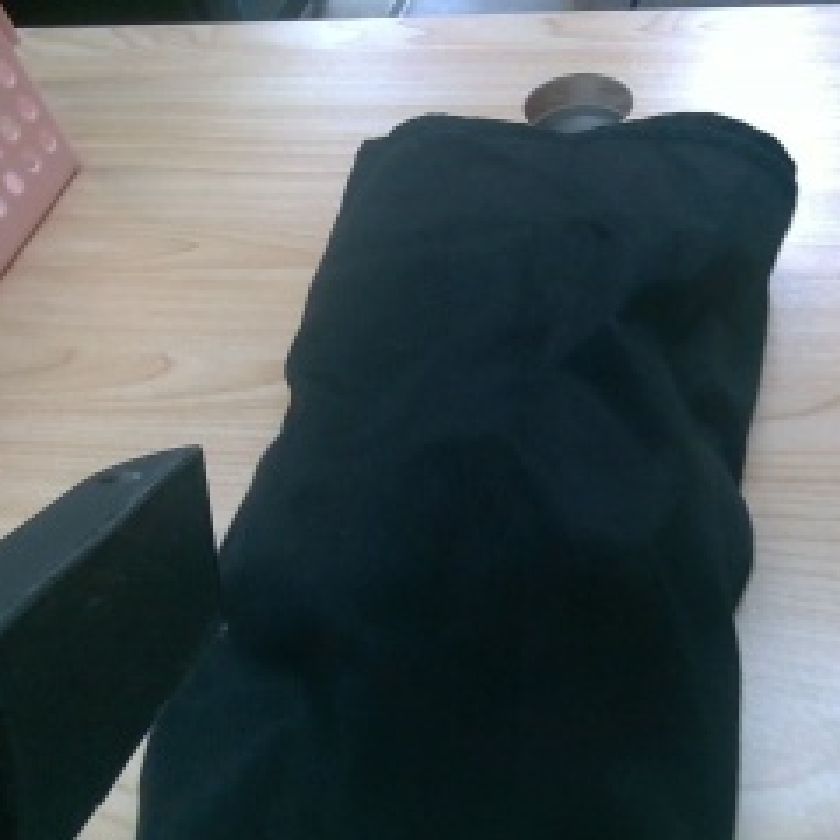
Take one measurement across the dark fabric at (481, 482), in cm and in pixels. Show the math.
Actual span ≈ 12.3 cm
Edge pixels: (262, 461), (743, 508)
Span in the image = √((743 - 262)² + (508 - 461)²) = 483 px
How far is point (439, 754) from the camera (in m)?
0.155
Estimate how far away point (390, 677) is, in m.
0.158
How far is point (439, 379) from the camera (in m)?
0.186
